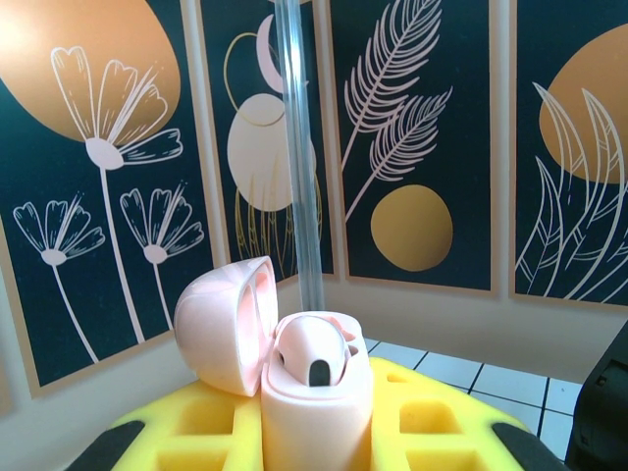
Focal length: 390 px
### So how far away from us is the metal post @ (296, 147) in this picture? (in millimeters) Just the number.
894

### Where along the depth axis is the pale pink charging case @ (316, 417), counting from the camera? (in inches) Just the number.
2.3

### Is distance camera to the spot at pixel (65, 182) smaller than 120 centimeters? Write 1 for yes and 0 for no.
1

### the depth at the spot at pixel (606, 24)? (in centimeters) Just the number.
56.1

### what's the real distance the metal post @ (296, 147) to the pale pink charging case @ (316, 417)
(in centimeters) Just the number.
86.8

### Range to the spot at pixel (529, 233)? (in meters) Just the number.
0.672

